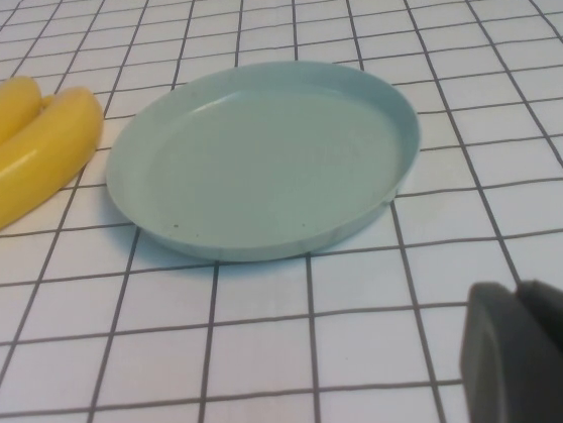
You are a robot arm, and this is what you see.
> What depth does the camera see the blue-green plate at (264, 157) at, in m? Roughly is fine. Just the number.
0.40
